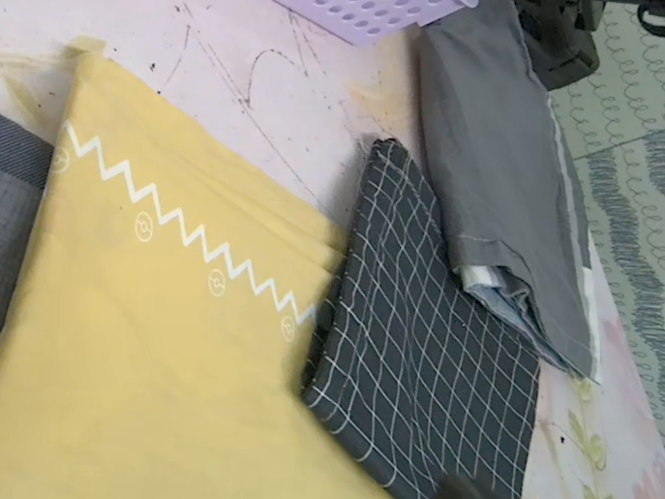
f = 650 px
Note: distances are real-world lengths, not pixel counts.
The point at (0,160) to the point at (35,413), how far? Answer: 3.4 inches
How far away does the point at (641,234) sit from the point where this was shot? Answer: 32.1 inches
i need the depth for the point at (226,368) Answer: 11.7 inches
